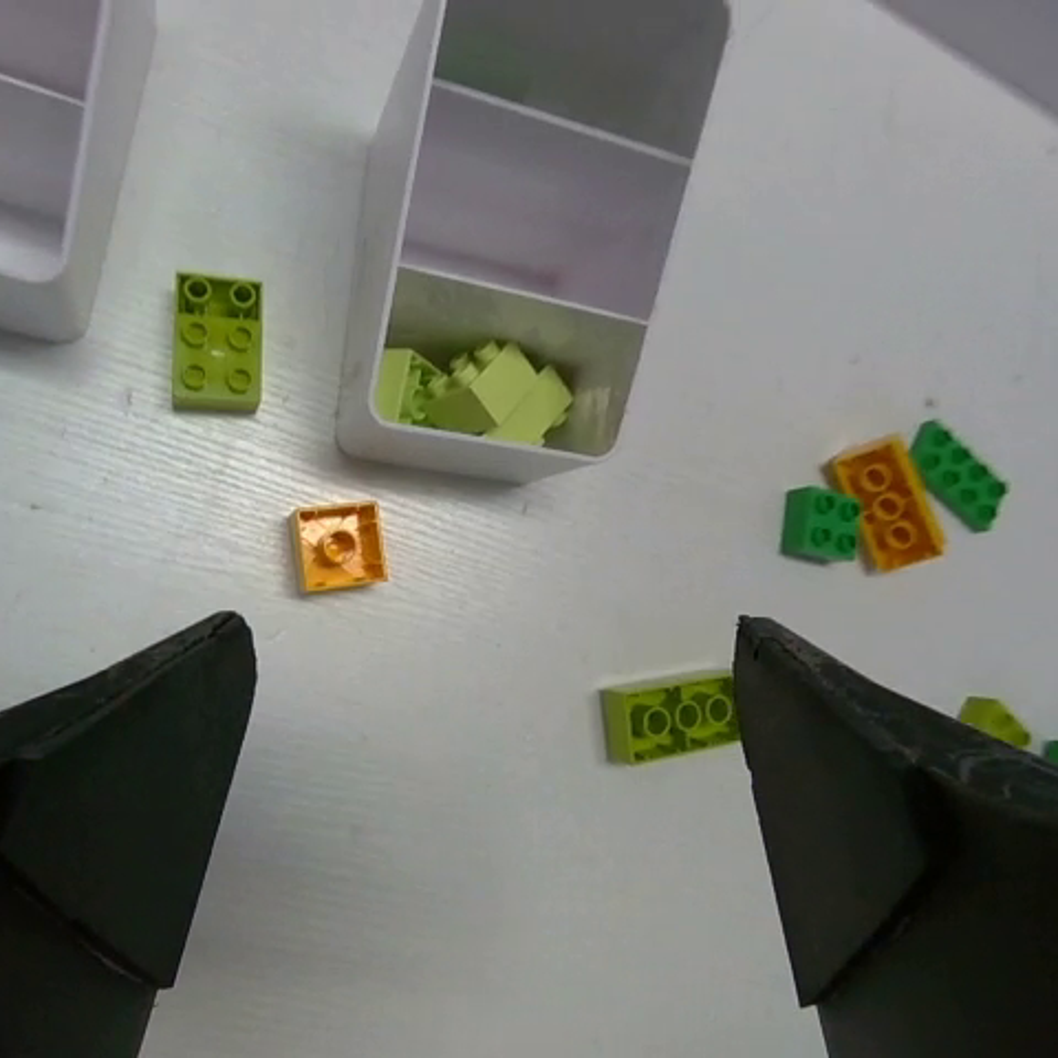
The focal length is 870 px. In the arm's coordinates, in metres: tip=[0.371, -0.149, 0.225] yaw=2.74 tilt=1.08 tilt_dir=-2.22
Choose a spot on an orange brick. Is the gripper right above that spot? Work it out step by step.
Orange brick: pixel (902, 534)
Going straight down, the gripper lands at: (286, 648)
Gap right in the picture ≈ 0.299 m
Gap up in the picture ≈ 0.059 m
Picture right, in the arm's axes = (cos(yaw), sin(yaw)) = (cos(2.74), sin(2.74)) = (-0.920, 0.391)
Picture up, in the arm's axes = (-sin(yaw), cos(yaw)) = (-0.391, -0.920)
Move = gap right · picture right + gap up · picture up = 0.299 · (-0.920, 0.391) + 0.059 · (-0.391, -0.920) = (-0.298, 0.063) m
Goal = tip + move = (0.371, -0.149) + (-0.298, 0.063) = (0.073, -0.086) m
Distance to move = √((-0.298)² + 0.063²) = 0.305 m
Lined up (within 0.02 m)? 0.305 ≥ 0.02, so no
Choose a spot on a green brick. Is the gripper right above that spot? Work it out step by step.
Green brick: pixel (957, 474)
Going straight down, the gripper lands at: (286, 648)
Gap right in the picture ≈ 0.348 m
Gap up in the picture ≈ 0.097 m
Picture right, in the arm's axes = (cos(yaw), sin(yaw)) = (cos(2.74), sin(2.74)) = (-0.920, 0.391)
Picture up, in the arm's axes = (-sin(yaw), cos(yaw)) = (-0.391, -0.920)
Move = gap right · picture right + gap up · picture up = 0.348 · (-0.920, 0.391) + 0.097 · (-0.391, -0.920) = (-0.358, 0.047) m
Goal = tip + move = (0.371, -0.149) + (-0.358, 0.047) = (0.013, -0.102) m
Distance to move = √((-0.358)² + 0.047²) = 0.361 m
Lined up (within 0.02 m)? 0.361 ≥ 0.02, so no
